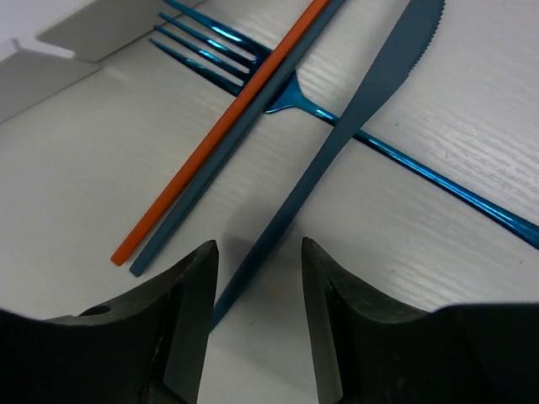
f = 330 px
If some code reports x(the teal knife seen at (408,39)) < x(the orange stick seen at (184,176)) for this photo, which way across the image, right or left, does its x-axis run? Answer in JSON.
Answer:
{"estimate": "left"}
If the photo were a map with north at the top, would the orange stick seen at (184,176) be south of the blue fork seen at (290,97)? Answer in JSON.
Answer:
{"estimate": "yes"}
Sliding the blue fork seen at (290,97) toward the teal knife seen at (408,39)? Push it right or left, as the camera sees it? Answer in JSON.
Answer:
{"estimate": "right"}
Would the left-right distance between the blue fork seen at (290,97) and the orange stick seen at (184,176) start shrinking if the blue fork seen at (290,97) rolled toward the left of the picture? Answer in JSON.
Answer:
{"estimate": "yes"}
